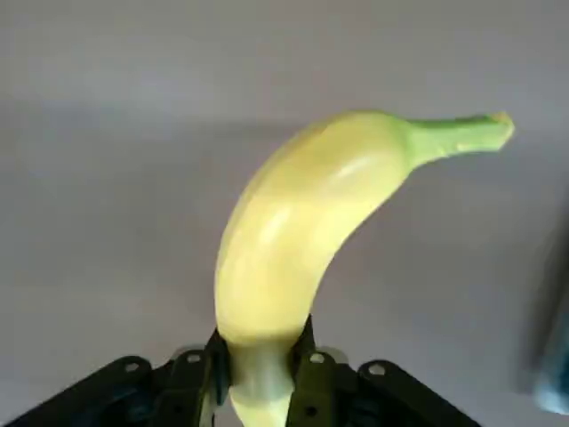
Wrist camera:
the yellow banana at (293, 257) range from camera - 0.109 meters
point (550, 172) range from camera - 0.251 meters
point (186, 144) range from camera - 0.261 meters
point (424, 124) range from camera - 0.111 meters
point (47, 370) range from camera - 0.324 meters
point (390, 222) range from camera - 0.268 meters
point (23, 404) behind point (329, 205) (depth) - 0.231 meters
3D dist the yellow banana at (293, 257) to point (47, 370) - 0.340 meters
